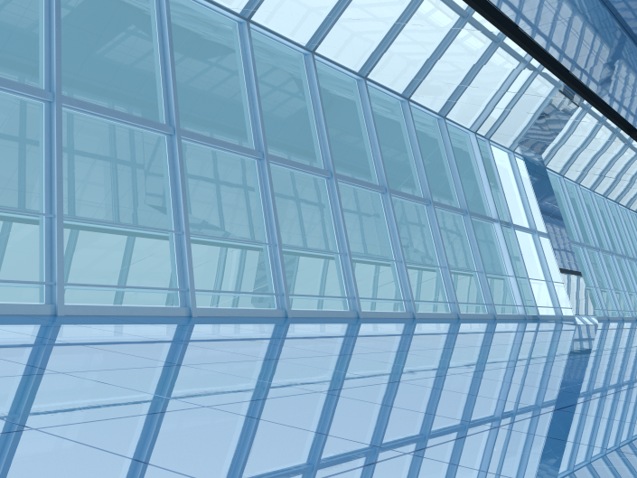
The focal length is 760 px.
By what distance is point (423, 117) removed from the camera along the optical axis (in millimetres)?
41046

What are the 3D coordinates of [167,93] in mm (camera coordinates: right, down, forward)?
(-2046, -1898, 10260)

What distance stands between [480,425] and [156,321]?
4962mm

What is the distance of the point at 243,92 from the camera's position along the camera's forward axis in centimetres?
4596

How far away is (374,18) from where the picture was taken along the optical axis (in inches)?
392

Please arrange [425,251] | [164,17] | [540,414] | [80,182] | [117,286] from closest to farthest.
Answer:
[540,414], [117,286], [164,17], [425,251], [80,182]

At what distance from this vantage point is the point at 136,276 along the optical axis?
48298 mm

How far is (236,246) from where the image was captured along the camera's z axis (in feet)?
144

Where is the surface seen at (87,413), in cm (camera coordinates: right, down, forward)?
(-94, 68, 343)

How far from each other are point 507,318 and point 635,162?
472 centimetres

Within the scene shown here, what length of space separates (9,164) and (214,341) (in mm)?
51103

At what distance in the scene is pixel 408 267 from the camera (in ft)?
122

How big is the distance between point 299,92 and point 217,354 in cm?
3882

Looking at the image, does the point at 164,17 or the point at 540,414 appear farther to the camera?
the point at 164,17

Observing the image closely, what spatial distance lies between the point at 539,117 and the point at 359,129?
26.0 metres

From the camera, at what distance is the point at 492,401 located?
5006 millimetres

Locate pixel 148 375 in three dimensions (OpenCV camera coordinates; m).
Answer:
(-0.95, 0.72, 4.64)

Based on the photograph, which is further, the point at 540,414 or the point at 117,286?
the point at 117,286

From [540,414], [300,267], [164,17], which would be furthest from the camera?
[300,267]

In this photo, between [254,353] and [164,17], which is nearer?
[254,353]

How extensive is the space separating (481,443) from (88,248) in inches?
1935

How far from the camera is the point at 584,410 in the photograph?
5021 mm

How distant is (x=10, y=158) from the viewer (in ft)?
175
